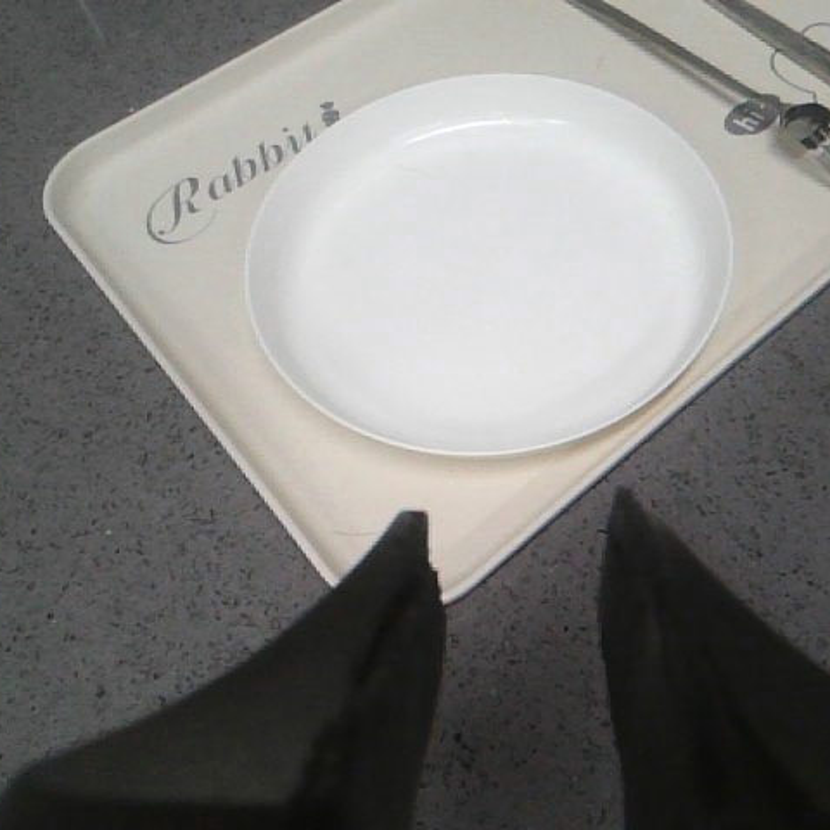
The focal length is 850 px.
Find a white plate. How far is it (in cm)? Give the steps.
Pixel: (490, 260)
Opposite edges: (248, 264), (730, 264)
Apparent size = 730 - 248 = 482 px
Physical size ~ 18.2 cm
Distance = focal length * physical size / apparent size = 850 * 18.2 / 482 = 32.1 cm
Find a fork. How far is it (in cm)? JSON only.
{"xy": [813, 125], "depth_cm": 35.0}
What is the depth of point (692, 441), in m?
0.298
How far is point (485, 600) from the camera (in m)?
0.272
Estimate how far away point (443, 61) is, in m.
0.408
